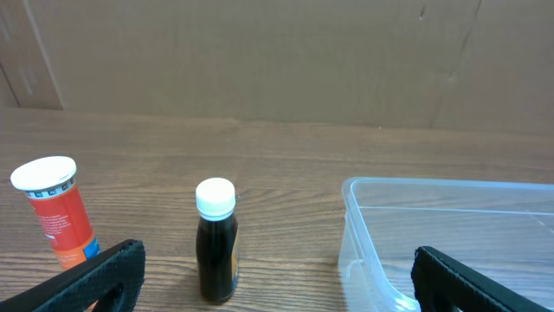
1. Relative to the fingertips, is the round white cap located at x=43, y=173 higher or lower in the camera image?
Higher
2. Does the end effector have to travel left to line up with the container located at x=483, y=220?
No
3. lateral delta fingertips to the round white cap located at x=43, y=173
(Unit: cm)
15.0 to the left
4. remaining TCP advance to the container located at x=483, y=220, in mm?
157
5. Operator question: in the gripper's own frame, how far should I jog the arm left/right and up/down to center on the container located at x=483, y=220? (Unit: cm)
21.0 to the right and 11.1 down
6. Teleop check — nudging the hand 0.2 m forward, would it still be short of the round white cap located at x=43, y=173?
No
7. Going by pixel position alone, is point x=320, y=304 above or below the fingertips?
Below
